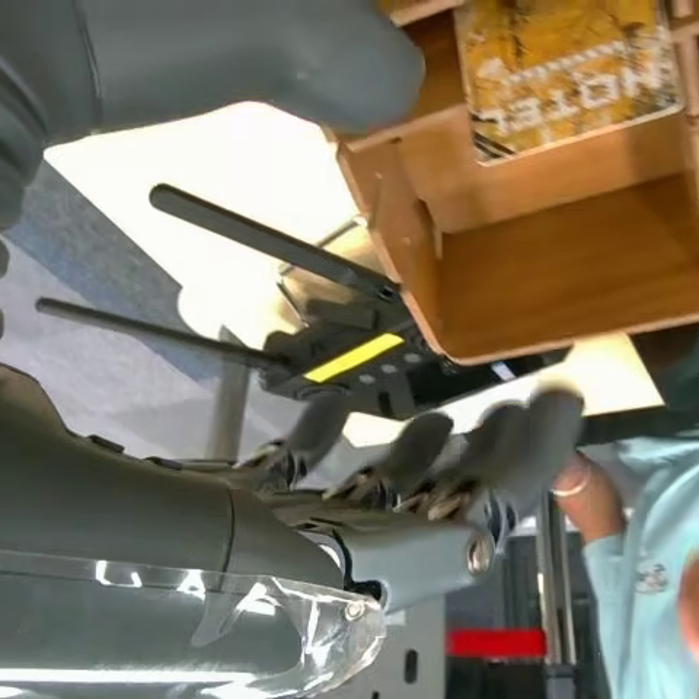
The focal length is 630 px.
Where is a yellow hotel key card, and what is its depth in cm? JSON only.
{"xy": [557, 66], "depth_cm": 16.5}
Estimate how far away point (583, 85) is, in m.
0.162
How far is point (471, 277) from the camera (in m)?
0.247
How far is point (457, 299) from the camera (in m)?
0.244
